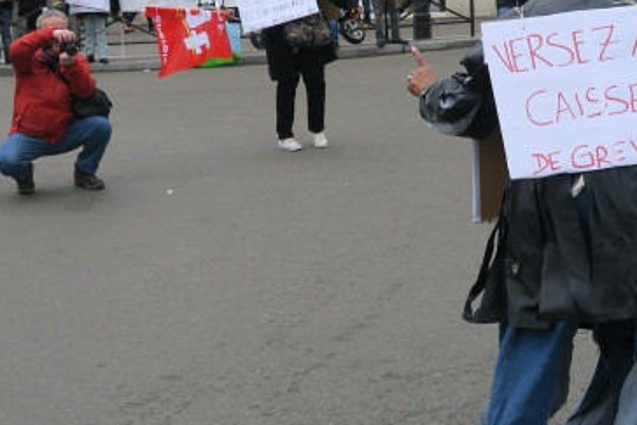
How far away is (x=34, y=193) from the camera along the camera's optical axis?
8638 mm

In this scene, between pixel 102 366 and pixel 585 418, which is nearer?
pixel 585 418

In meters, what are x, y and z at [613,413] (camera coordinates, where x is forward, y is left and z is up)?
(3.73, -0.90, -0.61)

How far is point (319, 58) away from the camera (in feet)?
31.7

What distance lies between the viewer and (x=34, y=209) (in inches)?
321

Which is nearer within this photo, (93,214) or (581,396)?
(581,396)

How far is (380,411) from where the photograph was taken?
438 centimetres

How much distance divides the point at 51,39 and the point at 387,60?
8956mm

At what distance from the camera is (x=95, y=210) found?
8.00 m

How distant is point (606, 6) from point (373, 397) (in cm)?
183

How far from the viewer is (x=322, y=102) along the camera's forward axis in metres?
9.79

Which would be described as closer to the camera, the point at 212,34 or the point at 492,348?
the point at 492,348

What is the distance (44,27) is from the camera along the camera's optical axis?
8274 millimetres

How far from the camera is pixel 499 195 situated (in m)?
3.73

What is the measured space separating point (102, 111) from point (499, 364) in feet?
18.6

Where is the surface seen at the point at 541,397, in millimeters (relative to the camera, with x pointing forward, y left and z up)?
(3374, -616, -511)

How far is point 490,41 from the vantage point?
3308 millimetres

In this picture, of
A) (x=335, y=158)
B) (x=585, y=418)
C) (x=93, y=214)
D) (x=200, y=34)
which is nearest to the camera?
(x=585, y=418)

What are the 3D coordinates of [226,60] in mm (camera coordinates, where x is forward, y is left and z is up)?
(16772, 1271, 2106)

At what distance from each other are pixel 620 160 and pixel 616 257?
0.27m

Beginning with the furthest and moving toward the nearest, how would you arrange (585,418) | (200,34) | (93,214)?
(200,34) > (93,214) > (585,418)

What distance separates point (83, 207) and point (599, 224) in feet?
17.7

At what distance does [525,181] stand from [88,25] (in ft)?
49.9
